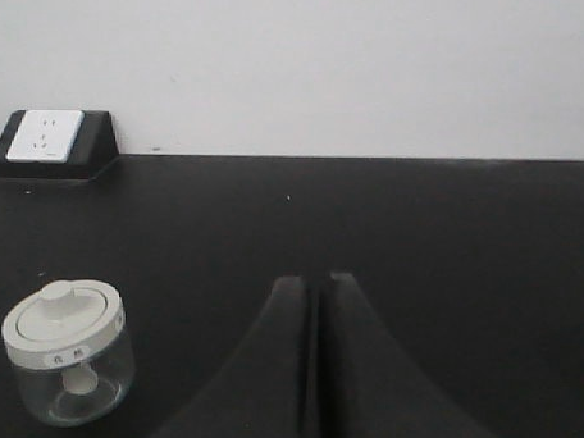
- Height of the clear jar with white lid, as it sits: 102 millimeters
